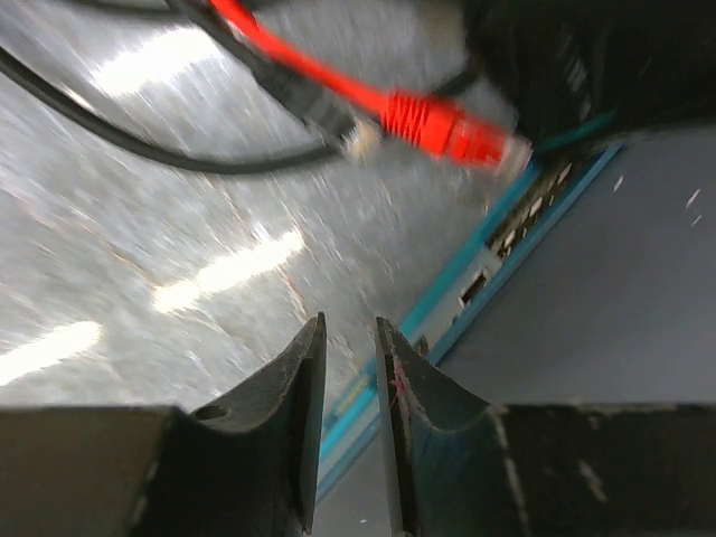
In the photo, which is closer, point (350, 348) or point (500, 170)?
point (500, 170)

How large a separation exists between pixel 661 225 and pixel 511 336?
5.8 cm

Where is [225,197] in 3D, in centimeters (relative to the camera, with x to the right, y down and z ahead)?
(-5.2, -2.9, 17.5)

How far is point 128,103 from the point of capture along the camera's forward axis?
0.164 metres

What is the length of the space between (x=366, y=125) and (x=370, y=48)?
1.84 inches

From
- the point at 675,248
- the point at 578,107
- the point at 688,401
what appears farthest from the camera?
the point at 688,401

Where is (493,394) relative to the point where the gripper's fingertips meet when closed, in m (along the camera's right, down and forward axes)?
(0.050, 0.023, 0.004)

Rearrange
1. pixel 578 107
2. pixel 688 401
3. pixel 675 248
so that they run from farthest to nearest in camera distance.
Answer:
pixel 688 401 > pixel 675 248 > pixel 578 107

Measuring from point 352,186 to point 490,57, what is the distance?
2.79 inches

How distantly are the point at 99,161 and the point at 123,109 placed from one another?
0.92 inches

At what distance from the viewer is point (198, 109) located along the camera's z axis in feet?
0.542

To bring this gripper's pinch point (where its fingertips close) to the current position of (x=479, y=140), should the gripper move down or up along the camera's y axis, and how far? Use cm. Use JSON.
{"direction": "up", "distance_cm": 5.6}

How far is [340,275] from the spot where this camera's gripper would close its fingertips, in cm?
4.1

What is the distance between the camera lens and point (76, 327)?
0.192 meters

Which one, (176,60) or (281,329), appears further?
(281,329)

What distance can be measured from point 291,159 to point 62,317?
0.124 metres

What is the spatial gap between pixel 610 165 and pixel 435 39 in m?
0.076

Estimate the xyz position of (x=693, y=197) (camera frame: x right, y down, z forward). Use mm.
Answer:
(104, -22, 133)

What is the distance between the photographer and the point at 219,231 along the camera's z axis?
179 mm

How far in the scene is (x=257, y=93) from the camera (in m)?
0.164

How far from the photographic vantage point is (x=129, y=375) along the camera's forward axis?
0.199m

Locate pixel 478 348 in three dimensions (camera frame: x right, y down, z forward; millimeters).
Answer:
(41, 27, 148)

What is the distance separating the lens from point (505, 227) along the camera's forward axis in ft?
0.534

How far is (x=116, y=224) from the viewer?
178 millimetres

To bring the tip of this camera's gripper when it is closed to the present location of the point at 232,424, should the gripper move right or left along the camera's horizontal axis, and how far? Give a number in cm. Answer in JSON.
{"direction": "left", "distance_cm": 1.7}

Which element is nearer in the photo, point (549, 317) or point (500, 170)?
point (500, 170)

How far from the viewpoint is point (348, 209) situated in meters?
0.177
